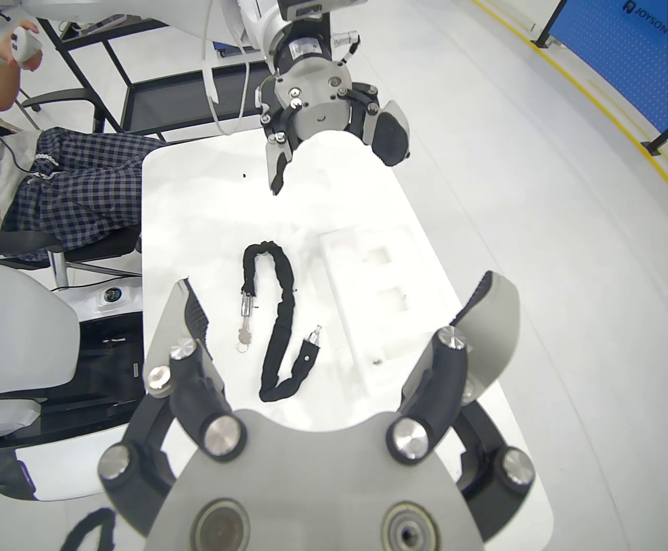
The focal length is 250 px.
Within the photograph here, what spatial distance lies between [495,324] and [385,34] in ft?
9.20

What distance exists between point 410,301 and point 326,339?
17.2 centimetres

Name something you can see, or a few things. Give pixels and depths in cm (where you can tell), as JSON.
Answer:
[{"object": "chain", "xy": [282, 323]}, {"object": "small key", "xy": [244, 336], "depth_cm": 45.5}]

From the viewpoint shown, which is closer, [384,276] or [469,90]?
[384,276]

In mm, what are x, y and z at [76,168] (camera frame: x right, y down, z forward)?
(-705, -278, 661)

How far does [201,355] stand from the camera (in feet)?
0.27

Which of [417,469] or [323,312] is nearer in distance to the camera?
[417,469]

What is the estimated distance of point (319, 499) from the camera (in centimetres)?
4.8

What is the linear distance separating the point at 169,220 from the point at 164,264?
0.352 feet

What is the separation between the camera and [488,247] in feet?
4.08

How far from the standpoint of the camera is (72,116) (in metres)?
1.56

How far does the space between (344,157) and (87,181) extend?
66.4cm

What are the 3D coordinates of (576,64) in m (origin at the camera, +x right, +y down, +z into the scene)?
(2.500, -2.006, 2.134)

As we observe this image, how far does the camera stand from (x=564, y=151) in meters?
1.58

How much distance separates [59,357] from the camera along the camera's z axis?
1.229ft

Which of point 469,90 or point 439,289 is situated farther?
point 469,90

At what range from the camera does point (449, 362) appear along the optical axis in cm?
7.4

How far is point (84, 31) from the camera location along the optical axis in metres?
0.69
